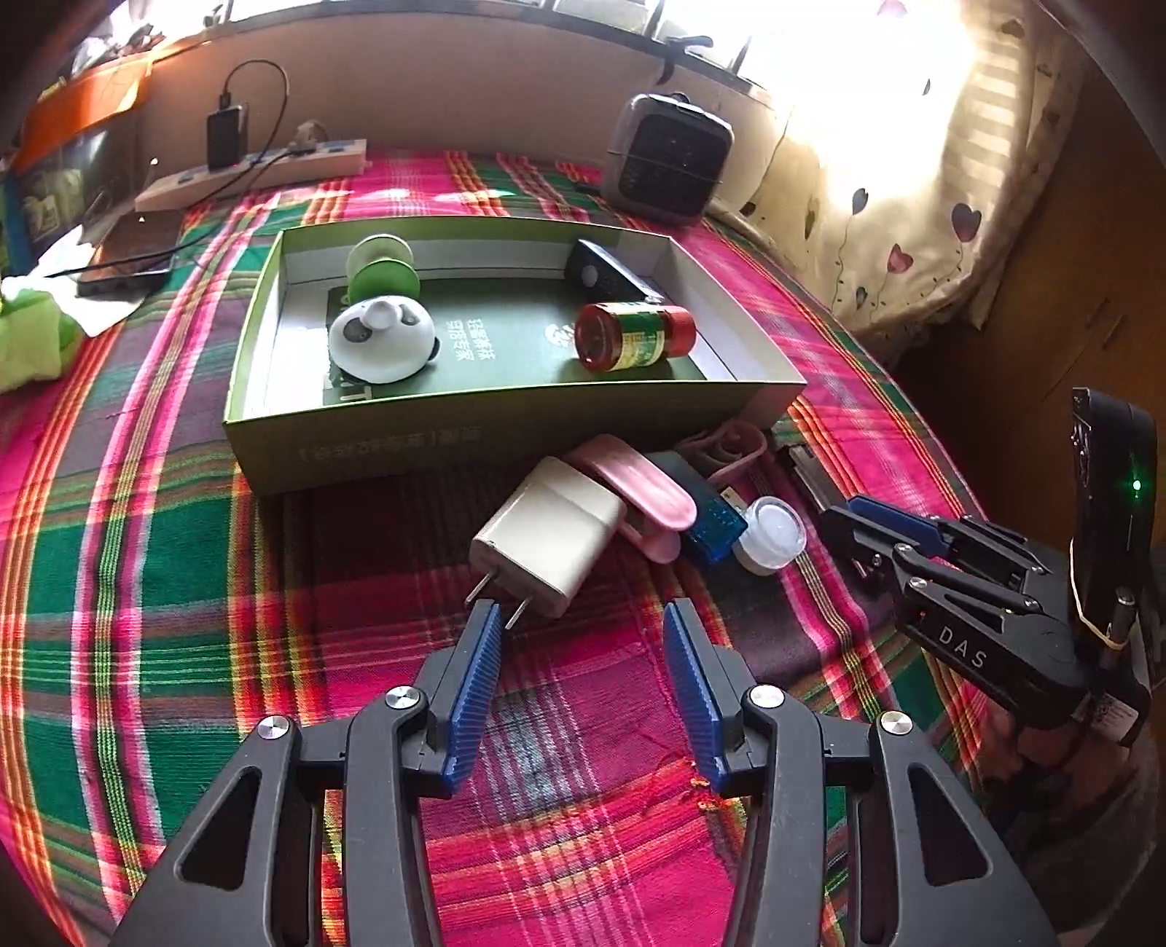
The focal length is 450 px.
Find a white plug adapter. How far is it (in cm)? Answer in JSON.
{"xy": [548, 534], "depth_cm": 12.6}
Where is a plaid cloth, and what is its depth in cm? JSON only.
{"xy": [581, 767], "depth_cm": 10.8}
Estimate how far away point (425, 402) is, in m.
0.12
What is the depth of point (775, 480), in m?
0.20
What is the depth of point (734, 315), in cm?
22.9
